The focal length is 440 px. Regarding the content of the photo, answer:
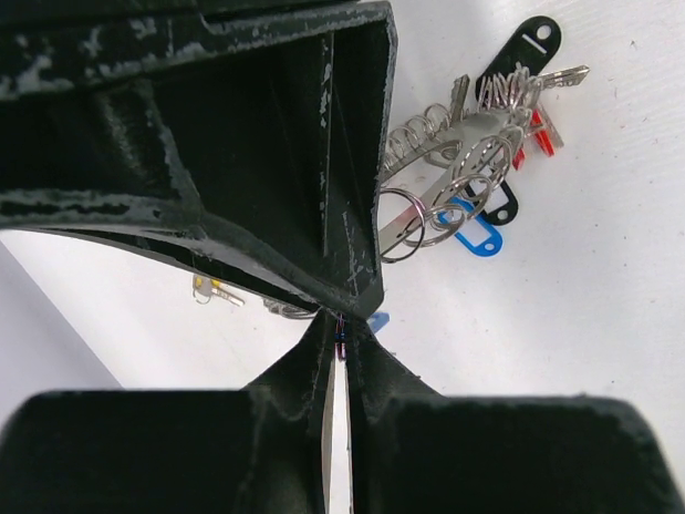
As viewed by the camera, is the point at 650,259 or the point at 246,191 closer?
the point at 246,191

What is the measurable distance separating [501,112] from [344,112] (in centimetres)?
15.4

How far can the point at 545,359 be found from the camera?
30.7 cm

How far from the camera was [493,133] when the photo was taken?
232mm

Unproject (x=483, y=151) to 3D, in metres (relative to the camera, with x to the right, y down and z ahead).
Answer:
(0.078, -0.059, 0.241)

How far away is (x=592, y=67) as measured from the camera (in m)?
0.207

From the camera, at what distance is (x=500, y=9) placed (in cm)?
20.9

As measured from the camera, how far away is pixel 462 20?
0.218 m

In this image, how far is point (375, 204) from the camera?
0.394 ft

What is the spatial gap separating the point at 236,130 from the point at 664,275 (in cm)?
26.5

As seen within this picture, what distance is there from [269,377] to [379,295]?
5.4 cm

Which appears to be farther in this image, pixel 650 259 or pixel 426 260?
pixel 426 260

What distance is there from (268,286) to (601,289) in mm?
232

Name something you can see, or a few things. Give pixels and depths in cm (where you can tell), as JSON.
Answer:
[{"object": "yellow-tagged key", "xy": [211, 290], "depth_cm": 40.3}, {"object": "keyring", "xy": [459, 176]}]

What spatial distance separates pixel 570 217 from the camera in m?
0.248

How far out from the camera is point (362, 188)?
0.381 ft

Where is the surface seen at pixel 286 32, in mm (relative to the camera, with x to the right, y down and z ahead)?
(-9, -36, 69)

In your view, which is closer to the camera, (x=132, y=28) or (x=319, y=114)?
(x=132, y=28)
